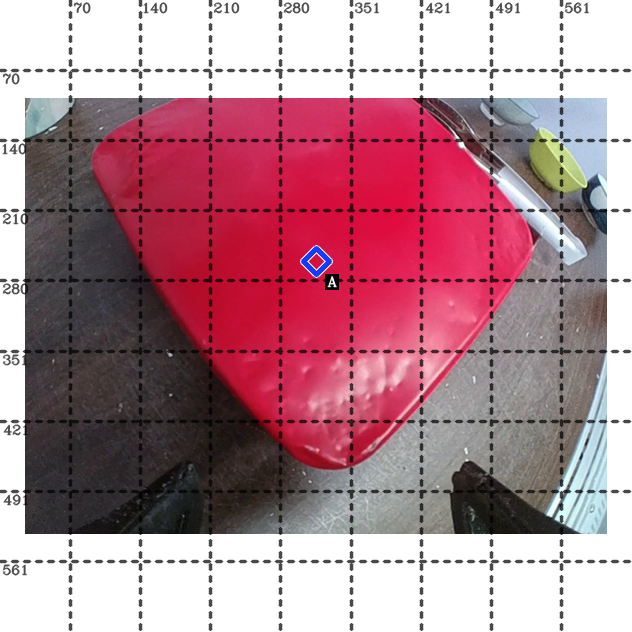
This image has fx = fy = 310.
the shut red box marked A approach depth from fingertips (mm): 43
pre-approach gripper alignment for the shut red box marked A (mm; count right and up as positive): (-4, 63)
